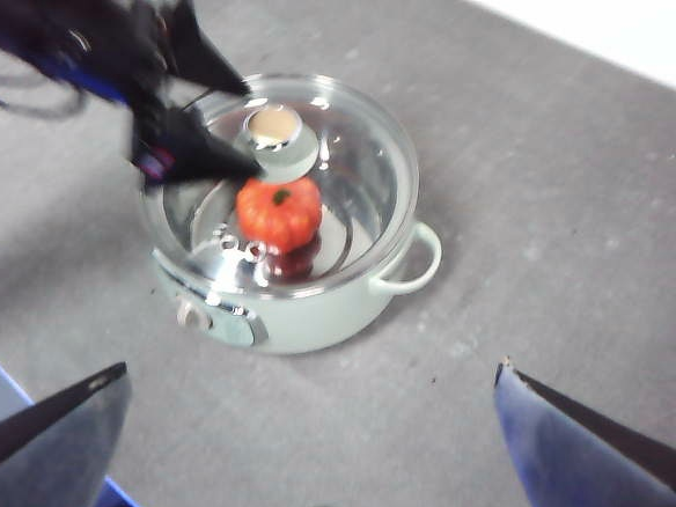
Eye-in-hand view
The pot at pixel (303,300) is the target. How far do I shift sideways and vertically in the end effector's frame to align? 0.8 centimetres left and 8.9 centimetres down.
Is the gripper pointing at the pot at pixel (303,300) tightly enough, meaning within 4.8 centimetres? No.
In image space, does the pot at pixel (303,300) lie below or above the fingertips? Above.
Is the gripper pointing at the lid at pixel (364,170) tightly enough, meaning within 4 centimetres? No.
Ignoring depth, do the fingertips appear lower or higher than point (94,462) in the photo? Higher.
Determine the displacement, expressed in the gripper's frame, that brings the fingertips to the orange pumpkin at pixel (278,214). 3.2 centimetres left, 4.6 centimetres down and 34.3 centimetres forward.
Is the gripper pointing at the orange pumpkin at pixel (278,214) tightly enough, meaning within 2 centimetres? No.
